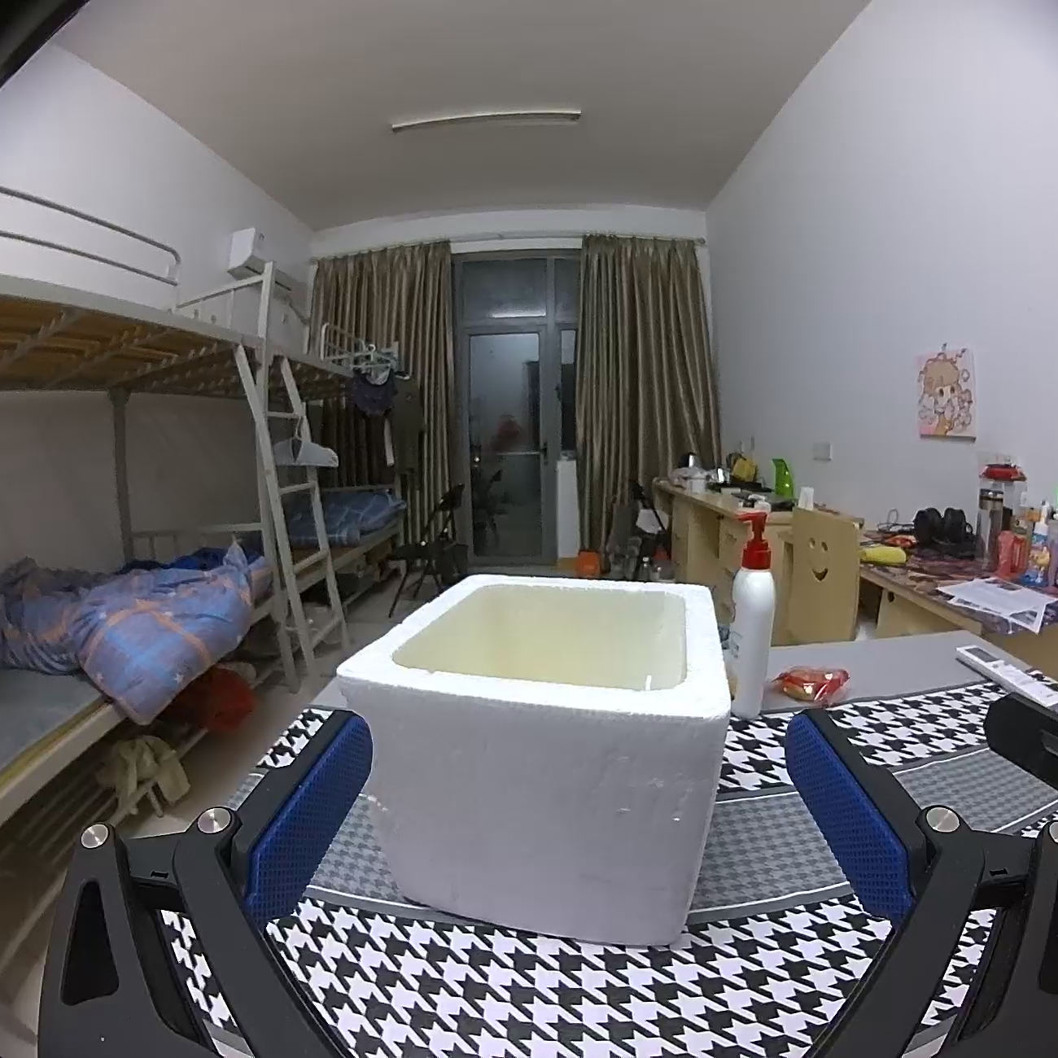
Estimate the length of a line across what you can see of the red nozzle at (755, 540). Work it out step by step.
Actual size ~ 5.2 cm
Edges: (753, 511), (757, 569)
Size in the image = sqrt((757 - 753)**2 + (569 - 511)**2) = 58 px
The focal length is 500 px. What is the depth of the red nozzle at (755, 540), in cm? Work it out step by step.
Distance from the camera = focal length * actual size / size in the image = 500 * 5.2 / 58 = 44.8 cm
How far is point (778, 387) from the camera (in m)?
2.561
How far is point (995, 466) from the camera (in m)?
0.999
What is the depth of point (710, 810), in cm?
18.3
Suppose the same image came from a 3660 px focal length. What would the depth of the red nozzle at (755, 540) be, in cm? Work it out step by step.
Distance from the camera = focal length * actual size / size in the image = 3660 * 5.2 / 58 = 328.1 cm
